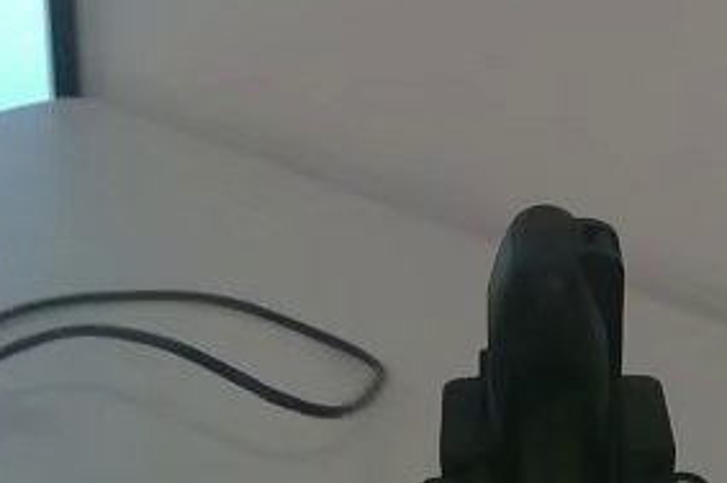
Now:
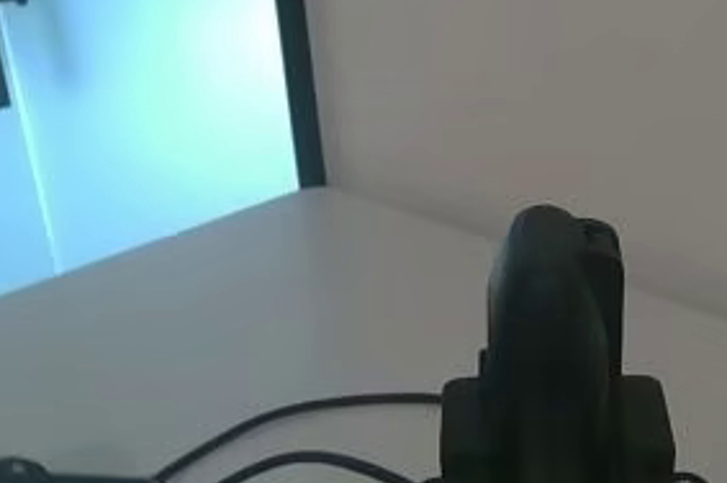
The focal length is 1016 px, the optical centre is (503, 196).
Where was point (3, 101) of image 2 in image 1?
out of view
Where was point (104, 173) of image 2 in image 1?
out of view
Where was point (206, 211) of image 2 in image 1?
out of view
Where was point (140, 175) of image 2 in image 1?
out of view
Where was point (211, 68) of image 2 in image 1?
out of view
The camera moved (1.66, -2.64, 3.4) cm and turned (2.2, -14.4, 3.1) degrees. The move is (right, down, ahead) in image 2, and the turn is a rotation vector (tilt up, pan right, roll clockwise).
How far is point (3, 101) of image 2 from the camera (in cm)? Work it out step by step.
In image 1: out of view, so can't triangulate
Depth ≈ 127.7 cm
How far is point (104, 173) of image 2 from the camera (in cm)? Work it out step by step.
In image 1: out of view, so can't triangulate
Depth ≈ 121.2 cm
